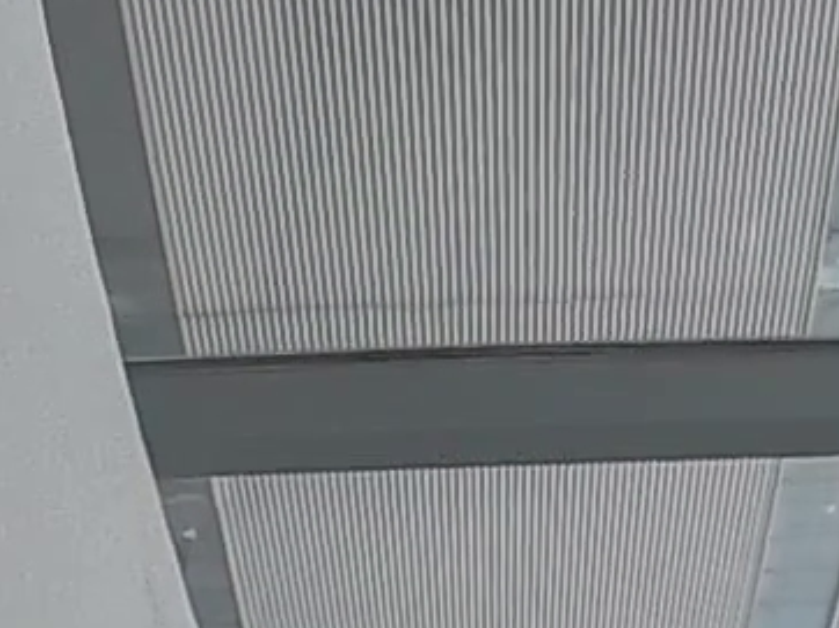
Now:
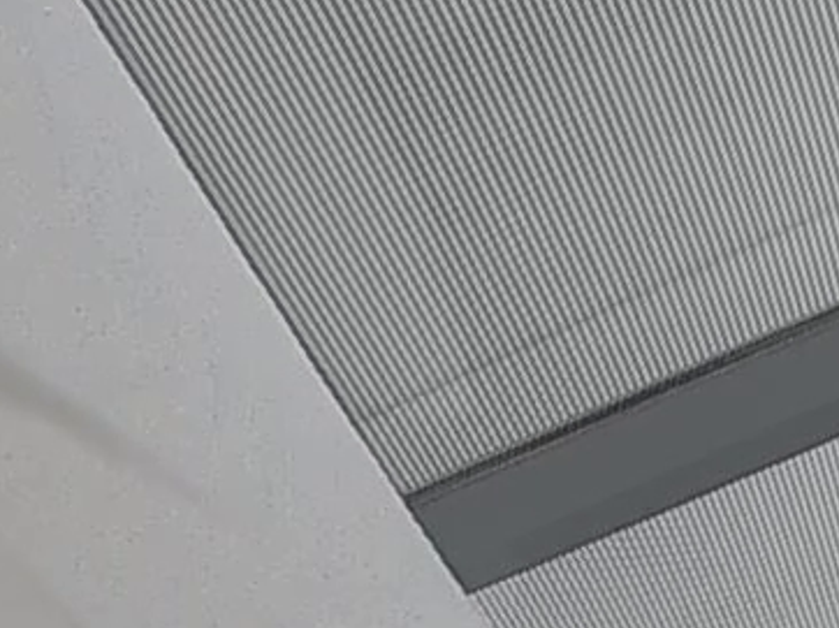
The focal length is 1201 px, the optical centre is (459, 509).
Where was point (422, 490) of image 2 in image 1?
[155, 361]
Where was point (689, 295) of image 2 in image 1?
[488, 275]
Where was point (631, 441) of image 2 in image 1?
[380, 393]
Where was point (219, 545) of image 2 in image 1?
out of view
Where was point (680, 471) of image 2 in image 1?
[413, 438]
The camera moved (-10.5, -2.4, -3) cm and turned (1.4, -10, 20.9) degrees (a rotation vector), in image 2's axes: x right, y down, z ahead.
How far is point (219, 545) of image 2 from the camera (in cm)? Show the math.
Match in image 1: out of view, so can't triangulate
Depth: about 82.4 cm
